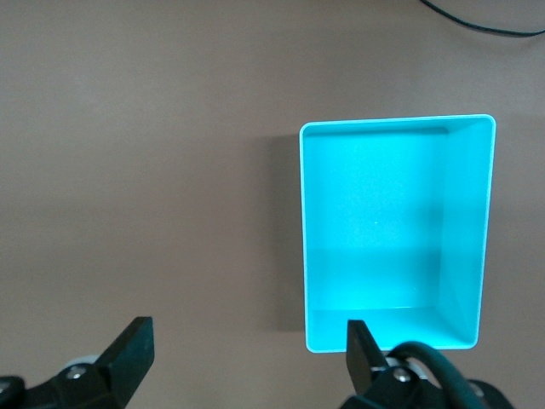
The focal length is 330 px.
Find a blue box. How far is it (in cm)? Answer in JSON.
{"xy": [396, 189], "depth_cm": 51.6}
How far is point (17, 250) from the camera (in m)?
0.557
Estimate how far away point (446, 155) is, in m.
0.505
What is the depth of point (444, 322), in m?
0.514
